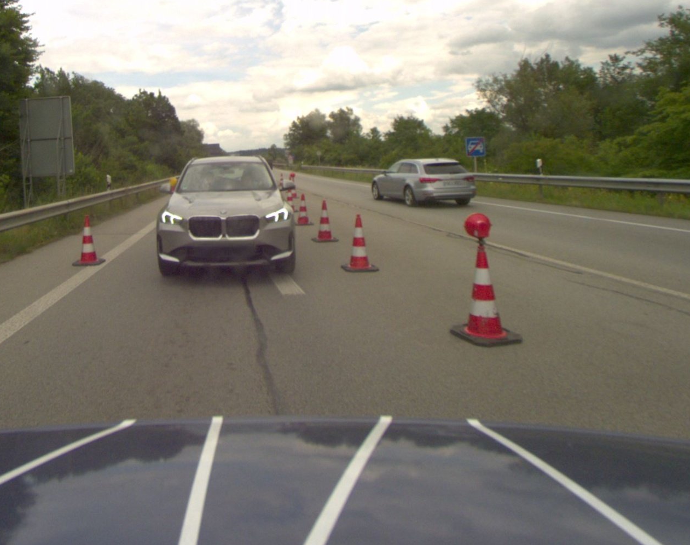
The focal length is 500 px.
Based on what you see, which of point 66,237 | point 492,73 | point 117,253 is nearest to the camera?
point 117,253

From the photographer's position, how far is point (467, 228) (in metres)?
12.0

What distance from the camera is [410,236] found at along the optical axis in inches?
434

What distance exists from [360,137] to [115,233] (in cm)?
6438

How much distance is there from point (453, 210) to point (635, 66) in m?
66.7

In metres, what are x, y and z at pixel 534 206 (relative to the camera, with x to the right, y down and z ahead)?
(5.28, -2.08, 16.41)

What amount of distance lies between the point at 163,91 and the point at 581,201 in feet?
134

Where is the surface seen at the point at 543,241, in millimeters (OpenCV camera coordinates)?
(3474, -688, 10553)

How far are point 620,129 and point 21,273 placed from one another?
7548 cm

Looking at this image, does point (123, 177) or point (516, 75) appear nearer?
point (123, 177)

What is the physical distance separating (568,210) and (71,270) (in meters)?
12.8

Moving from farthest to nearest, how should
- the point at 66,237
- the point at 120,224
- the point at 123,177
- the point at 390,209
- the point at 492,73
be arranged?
the point at 492,73, the point at 123,177, the point at 390,209, the point at 120,224, the point at 66,237

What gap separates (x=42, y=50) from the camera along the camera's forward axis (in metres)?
12.8

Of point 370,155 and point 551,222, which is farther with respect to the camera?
point 370,155

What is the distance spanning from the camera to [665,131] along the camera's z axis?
18.2 m

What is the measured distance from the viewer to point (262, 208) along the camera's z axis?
6.59 metres

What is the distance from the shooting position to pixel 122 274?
7125 millimetres

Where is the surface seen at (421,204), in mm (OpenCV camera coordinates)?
(1992, -1968, 15060)

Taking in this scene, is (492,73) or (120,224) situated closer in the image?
(120,224)

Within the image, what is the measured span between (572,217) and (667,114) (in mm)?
6113

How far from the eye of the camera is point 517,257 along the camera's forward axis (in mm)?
8790

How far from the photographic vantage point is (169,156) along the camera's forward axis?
45.0m

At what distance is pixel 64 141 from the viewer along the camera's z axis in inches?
516
